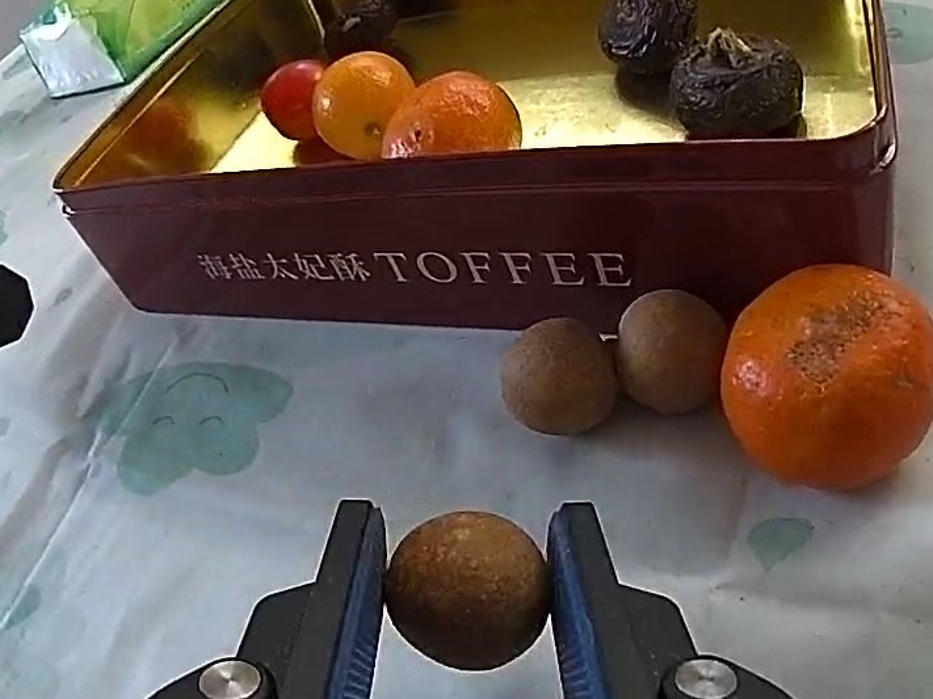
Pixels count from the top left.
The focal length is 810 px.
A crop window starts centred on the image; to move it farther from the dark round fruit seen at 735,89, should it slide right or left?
Left.
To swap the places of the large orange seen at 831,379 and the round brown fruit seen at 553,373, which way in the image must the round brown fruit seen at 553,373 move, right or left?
Right.
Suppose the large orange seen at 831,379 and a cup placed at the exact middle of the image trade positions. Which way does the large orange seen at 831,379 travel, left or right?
Left.
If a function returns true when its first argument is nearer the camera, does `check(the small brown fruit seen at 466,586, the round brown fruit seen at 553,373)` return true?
Yes.
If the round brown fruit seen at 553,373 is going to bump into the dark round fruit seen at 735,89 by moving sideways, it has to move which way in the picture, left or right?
Right.
